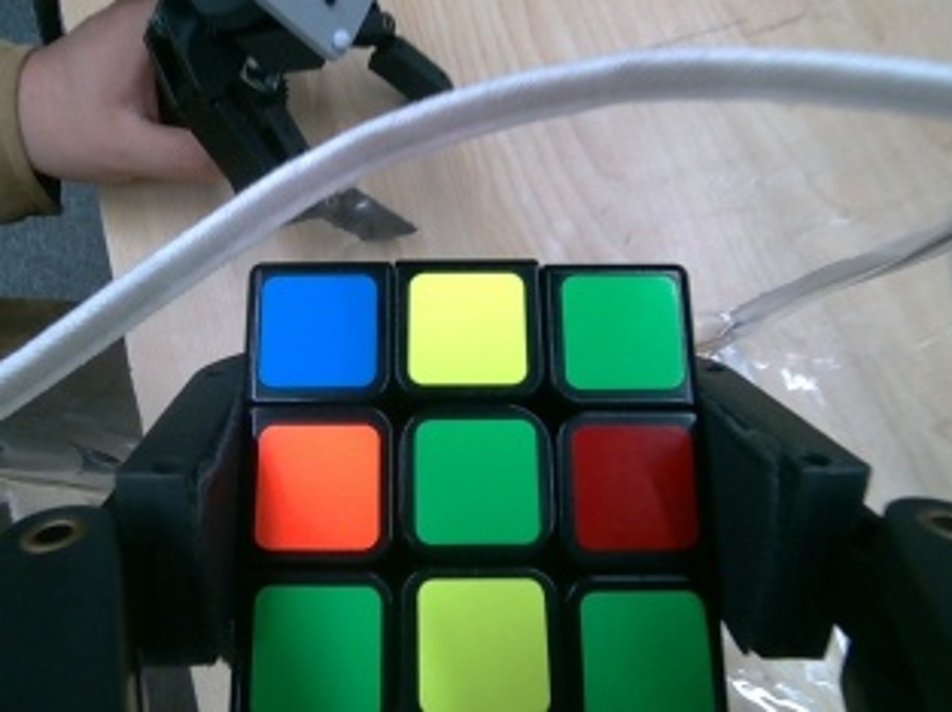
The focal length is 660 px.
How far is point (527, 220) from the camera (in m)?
0.324
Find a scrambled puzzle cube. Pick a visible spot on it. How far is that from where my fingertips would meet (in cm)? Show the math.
Where the fingertips would meet: pixel (452, 385), depth ≈ 11.2 cm
Scrambled puzzle cube: pixel (472, 485), depth ≈ 7.8 cm
Forward = object depth − fingertip depth = 7.8 − 11.2 = -3.4 cm
Right of the fingertips ≈ 0.0 cm
Down from the fingertips ≈ 1.0 cm
Straight-line distance = √(forward² + right² + down²) = √((-3.4)² + 0.0² + 1.0²) = 3.5 cm
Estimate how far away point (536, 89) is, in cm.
11.3
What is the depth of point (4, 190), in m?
0.306
